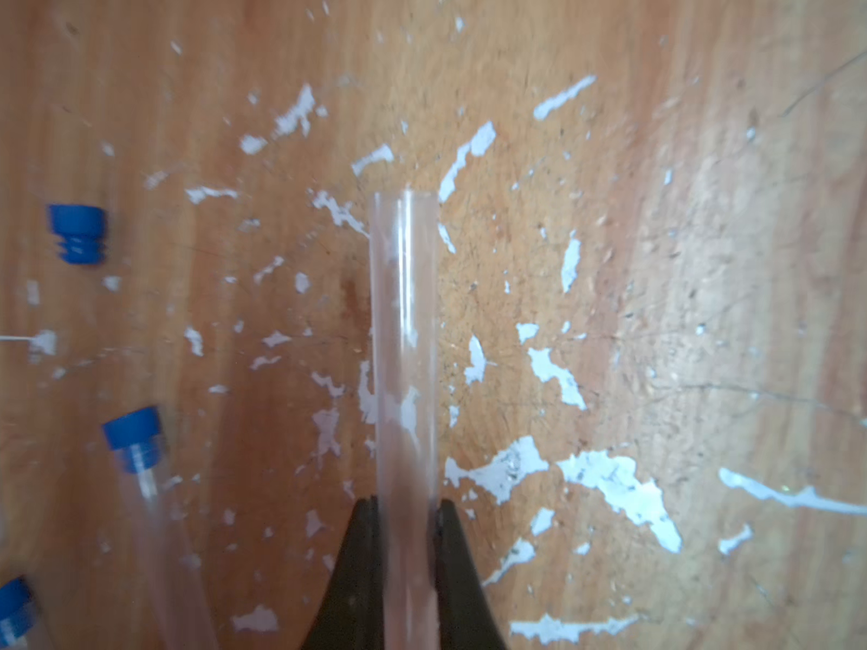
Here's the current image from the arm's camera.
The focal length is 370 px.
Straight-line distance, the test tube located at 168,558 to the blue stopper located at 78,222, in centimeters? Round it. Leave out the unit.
13
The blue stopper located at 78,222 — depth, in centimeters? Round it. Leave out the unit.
14
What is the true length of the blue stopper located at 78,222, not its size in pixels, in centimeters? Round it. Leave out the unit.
2
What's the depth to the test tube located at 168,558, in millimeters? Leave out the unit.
143
